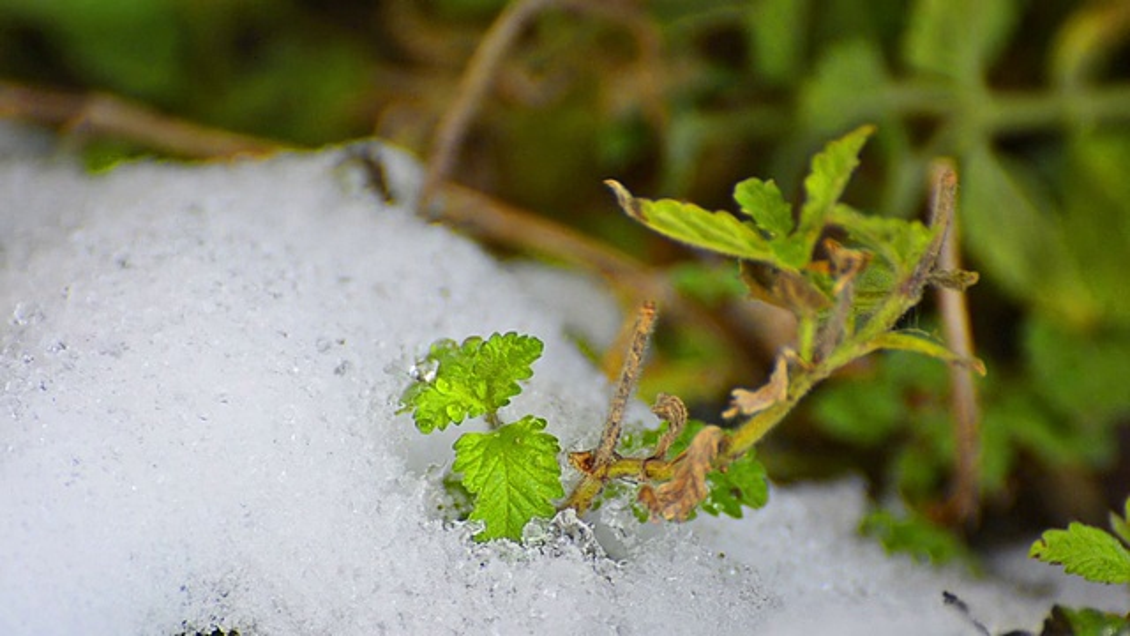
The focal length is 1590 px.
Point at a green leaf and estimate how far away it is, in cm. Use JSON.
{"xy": [696, 227], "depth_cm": 23.0}
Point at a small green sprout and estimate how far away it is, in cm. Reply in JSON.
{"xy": [500, 451], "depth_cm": 22.6}
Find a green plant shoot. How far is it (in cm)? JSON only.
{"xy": [800, 285], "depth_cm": 21.9}
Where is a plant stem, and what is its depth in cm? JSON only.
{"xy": [864, 333], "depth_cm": 22.2}
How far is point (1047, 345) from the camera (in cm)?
32.5
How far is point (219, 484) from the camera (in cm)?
22.8
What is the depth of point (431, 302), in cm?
26.3
